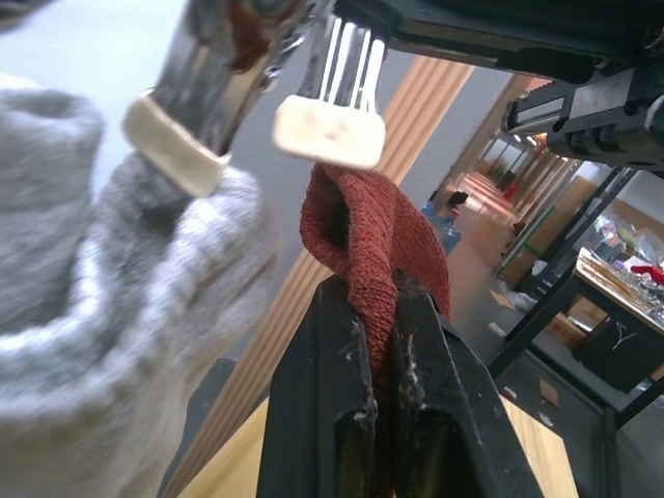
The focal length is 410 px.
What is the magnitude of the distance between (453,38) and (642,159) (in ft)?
0.178

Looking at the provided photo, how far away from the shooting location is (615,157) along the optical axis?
0.099m

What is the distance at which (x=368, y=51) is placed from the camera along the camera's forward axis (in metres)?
0.078

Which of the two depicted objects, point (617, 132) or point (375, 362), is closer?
point (375, 362)

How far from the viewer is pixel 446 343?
65 millimetres

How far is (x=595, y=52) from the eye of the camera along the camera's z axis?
87mm

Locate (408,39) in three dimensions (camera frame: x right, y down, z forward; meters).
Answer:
(0.016, -0.041, 0.081)

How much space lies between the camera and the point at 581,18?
0.080 metres

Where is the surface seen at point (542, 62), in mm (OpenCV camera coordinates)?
(51, -43, 95)

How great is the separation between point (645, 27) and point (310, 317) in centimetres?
9.3

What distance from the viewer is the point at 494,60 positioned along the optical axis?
93mm

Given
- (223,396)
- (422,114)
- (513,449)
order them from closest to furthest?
(513,449) → (422,114) → (223,396)

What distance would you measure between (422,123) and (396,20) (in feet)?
0.931

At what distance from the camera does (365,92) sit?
81mm

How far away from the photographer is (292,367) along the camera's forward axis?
0.064 metres

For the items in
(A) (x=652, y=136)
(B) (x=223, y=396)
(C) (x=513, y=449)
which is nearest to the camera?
(C) (x=513, y=449)

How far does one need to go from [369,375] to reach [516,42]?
74mm

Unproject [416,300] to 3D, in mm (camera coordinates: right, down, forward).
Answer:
(16, 9, 71)

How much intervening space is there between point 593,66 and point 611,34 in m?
0.011

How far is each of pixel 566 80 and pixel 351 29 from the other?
62 millimetres

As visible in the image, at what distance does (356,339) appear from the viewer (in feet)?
0.209

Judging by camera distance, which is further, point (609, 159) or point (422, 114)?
point (422, 114)
